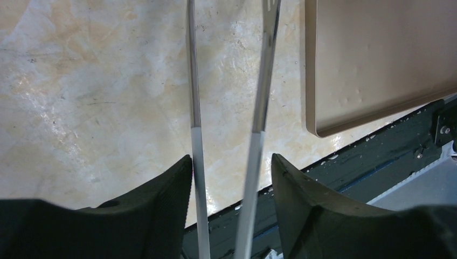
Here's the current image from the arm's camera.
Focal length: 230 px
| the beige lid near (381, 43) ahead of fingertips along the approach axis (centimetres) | 17 |
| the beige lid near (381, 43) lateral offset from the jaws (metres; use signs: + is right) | +0.17 |
